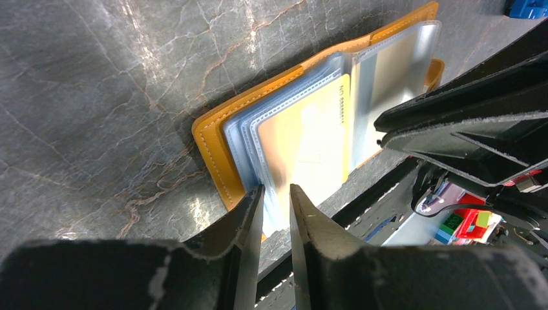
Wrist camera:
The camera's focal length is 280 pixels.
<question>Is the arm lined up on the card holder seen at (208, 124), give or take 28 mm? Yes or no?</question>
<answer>No.</answer>
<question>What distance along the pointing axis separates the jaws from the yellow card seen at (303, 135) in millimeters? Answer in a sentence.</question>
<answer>The fingertips would draw level with the yellow card seen at (303, 135) after a forward move of 17 mm.</answer>
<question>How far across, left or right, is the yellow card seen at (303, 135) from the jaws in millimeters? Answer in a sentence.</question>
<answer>Seen from the wrist camera, the yellow card seen at (303, 135) is offset from the fingertips by 15 mm right.</answer>
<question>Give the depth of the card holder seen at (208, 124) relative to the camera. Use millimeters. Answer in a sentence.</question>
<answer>The card holder seen at (208, 124) lies at roughly 112 mm from the camera.</answer>
